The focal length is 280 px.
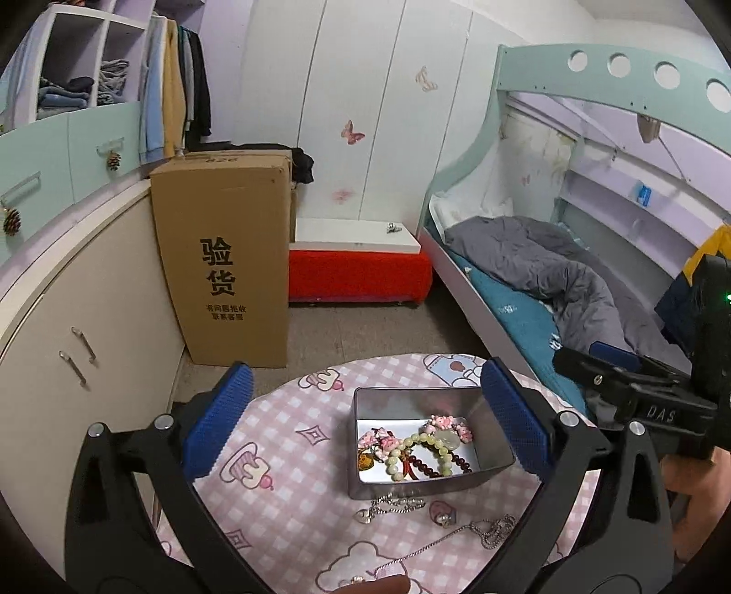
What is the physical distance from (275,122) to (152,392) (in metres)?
1.296

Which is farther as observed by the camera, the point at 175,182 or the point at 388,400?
the point at 175,182

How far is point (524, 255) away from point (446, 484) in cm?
126.9

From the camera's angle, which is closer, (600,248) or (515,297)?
(515,297)

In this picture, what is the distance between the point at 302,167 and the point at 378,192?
1.734 ft

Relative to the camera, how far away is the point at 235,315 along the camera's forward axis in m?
0.949

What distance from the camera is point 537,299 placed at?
3.633 ft

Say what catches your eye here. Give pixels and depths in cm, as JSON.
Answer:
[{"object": "silver metal tin", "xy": [366, 462], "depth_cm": 23.6}, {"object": "round pink checked table", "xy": [283, 457], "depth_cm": 23.0}, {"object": "tall cardboard box", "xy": [224, 256], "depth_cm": 81.3}, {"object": "small pendant", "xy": [366, 517], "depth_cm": 19.2}, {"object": "red bench", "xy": [361, 274], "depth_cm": 139.5}, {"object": "grey duvet", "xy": [539, 274], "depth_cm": 107.6}]

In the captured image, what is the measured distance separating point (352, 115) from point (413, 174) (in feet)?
1.600

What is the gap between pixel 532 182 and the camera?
1.658m

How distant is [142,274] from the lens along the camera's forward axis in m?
0.662

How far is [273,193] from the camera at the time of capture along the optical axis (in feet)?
2.414

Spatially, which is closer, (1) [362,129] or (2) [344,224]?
(1) [362,129]

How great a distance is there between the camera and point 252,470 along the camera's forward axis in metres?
0.210

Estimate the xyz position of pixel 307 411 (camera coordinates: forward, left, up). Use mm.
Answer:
(281, 65, -140)

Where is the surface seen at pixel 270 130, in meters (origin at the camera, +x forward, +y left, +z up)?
(1.211, 0.485, 0.763)

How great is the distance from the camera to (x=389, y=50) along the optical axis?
42.29 inches

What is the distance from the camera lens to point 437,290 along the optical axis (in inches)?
69.28
